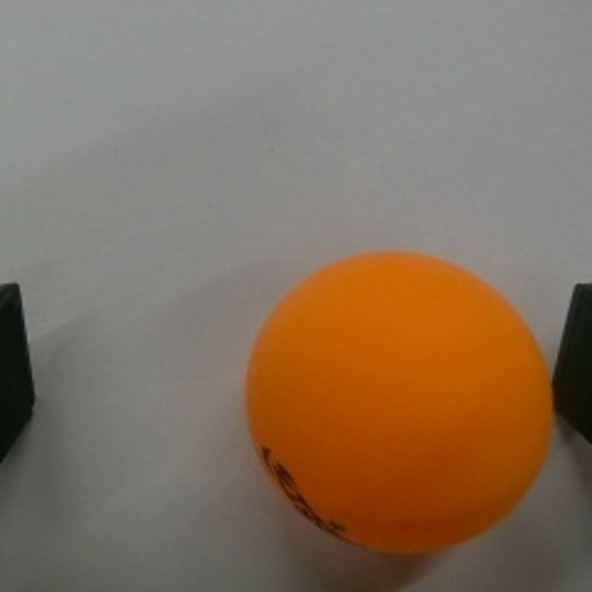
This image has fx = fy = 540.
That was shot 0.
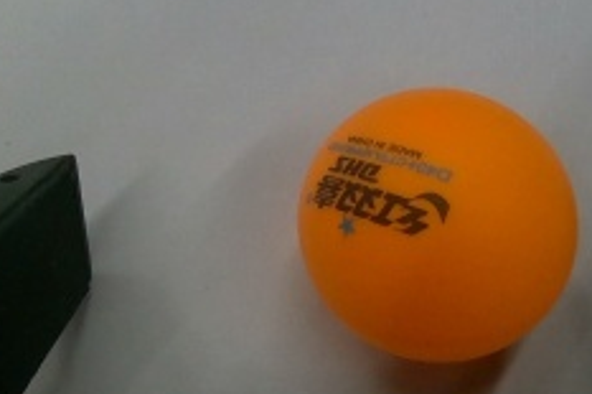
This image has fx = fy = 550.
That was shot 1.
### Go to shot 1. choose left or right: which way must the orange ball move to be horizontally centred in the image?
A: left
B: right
A

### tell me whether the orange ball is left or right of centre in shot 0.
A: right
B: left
A

